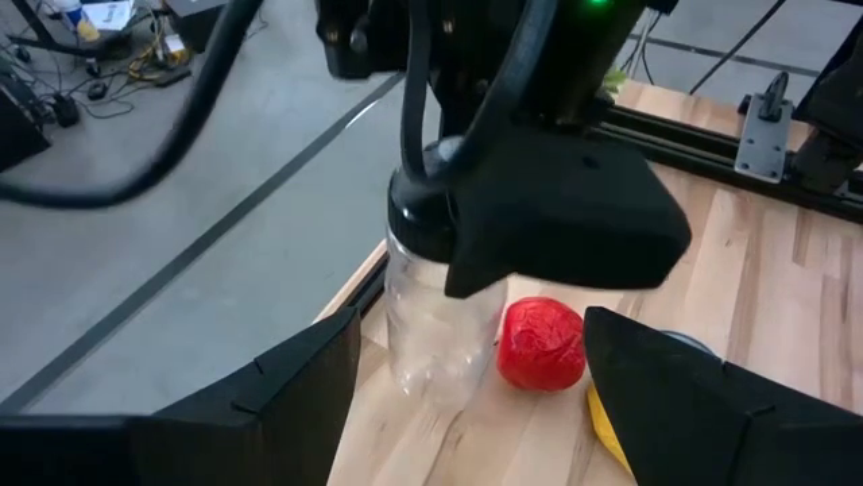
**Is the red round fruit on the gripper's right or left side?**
right

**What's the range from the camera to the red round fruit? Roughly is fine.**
approx. 13 inches

